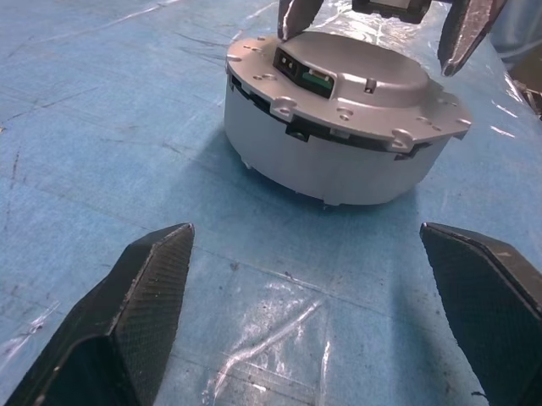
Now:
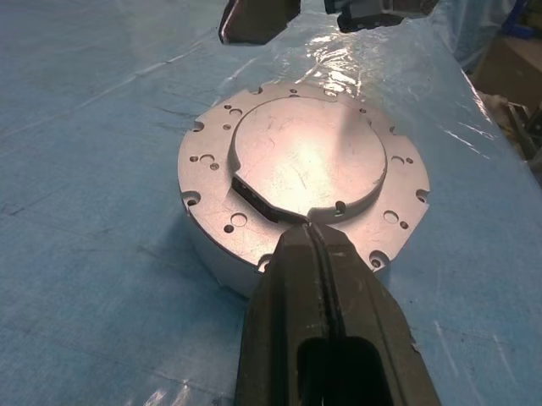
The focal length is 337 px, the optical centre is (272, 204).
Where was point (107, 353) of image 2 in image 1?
[135, 220]
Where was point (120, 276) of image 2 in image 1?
[146, 163]
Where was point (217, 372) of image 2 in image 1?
[234, 244]
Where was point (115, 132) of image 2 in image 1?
[139, 50]
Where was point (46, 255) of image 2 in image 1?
[76, 141]
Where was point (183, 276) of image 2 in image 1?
[204, 169]
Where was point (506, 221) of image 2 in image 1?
[514, 161]
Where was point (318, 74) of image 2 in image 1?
[340, 21]
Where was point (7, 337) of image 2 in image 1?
[44, 198]
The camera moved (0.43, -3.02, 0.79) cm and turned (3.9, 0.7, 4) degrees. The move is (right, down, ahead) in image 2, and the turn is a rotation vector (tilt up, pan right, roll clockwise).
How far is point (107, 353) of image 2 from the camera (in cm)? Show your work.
Match in image 1: (135, 220)
Lens distortion: small
With the camera's turn undone = (135, 220) rotated by (-3.9, -0.7, -4) degrees = (132, 253)
Parallax in y = 253 - 353 = -100 px
Pixels from centre = 253 - 204 = 49 px
Depth = (focal length × move down - pixels from centre × move ahead) / parallax = (337 × (-3.02) - 49 × 0.79) / (-100) = (-1017.74 - 38.71) / (-100) = -1056.45 / (-100) = 10.6 cm
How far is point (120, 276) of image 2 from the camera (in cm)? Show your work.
Match in image 1: (146, 163)
Lens distortion: small
With the camera's turn undone = (146, 163) rotated by (-3.9, -0.7, -4) degrees = (140, 195)
Parallax in y = 195 - 276 = -81 px
Pixels from centre = 195 - 204 = -9 px
Depth = (focal length × move down - pixels from centre × move ahead) / parallax = (337 × (-3.02) - (-9) × 0.79) / (-81) = (-1017.74 - (-7.11)) / (-81) = -1010.63 / (-81) = 12.5 cm
